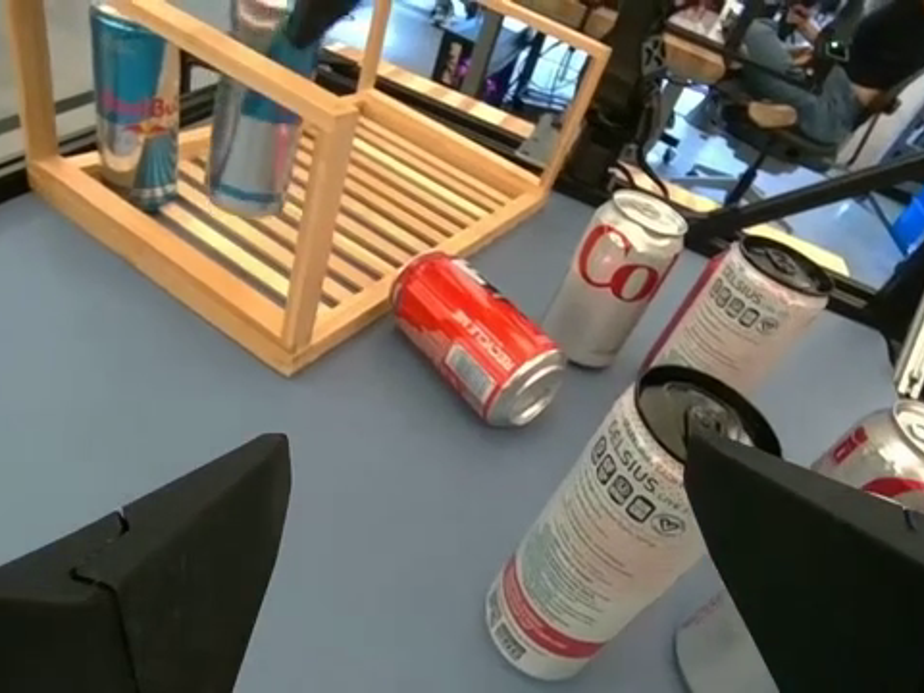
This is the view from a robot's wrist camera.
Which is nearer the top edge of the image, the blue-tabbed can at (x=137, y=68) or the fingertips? the blue-tabbed can at (x=137, y=68)
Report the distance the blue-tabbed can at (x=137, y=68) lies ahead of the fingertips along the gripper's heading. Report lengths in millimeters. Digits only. 309
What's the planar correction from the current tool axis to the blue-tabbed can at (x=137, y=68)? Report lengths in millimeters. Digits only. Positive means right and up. (-187, 89)
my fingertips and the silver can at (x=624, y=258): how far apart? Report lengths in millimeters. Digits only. 328
